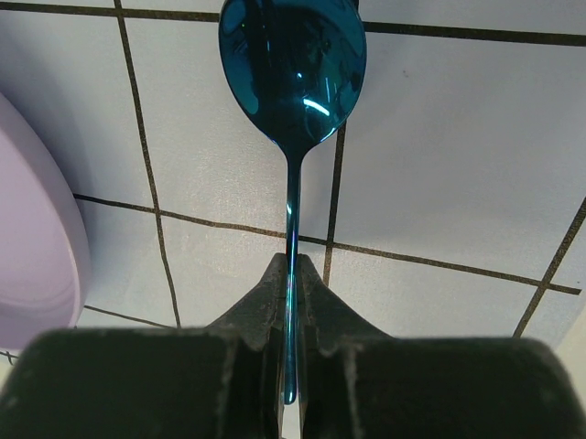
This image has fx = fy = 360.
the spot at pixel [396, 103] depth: 11.7 cm
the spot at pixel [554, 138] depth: 10.9 cm
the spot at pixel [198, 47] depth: 12.4 cm
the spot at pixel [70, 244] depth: 15.3 cm
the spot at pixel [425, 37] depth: 10.5 cm
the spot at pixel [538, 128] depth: 10.9 cm
